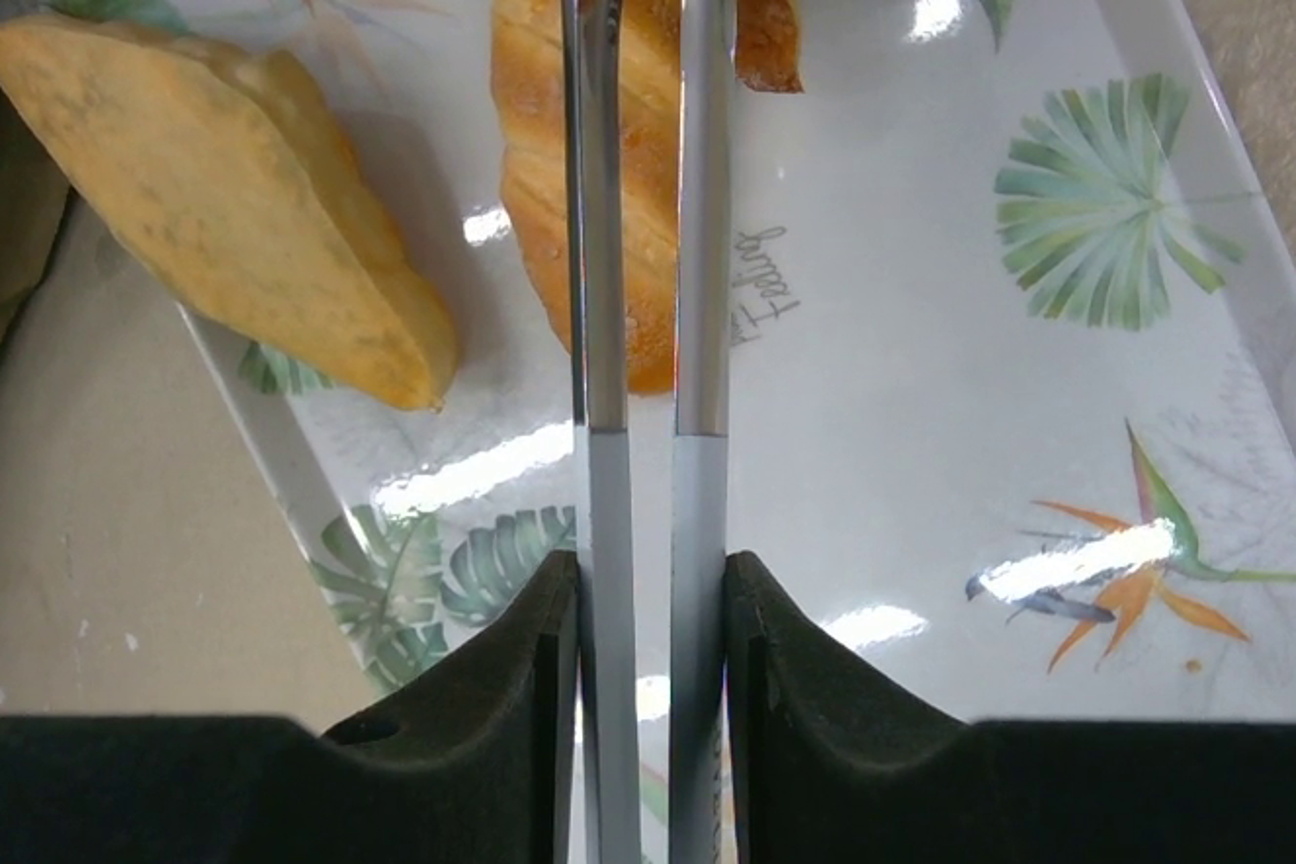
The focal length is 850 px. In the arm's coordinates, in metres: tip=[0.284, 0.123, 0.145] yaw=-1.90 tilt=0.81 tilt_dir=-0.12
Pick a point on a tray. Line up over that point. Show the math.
Tray: at (1048, 448)
Spot straight below the gripper: (743, 488)
Offset right in the picture ≈ 0.092 m
Offset up in the picture ≈ 0.013 m
Picture right, in the arm's axes = (cos(yaw), sin(yaw)) = (cos(-1.90), sin(-1.90)) = (-0.323, -0.946)
Picture up, in the arm's axes = (-sin(yaw), cos(yaw)) = (0.946, -0.323)
Move = offset right × picture right + offset up × picture up = 0.092 × (-0.323, -0.946) + 0.013 × (0.946, -0.323) = (-0.017, -0.091) m
Goal = tip + move = (0.284, 0.123) + (-0.017, -0.091) = (0.267, 0.032) m
Distance to move = √((-0.017)² + (-0.091)²) = 0.093 m
Lined up already (within 0.02 m)? 0.093 ≥ 0.02, so no
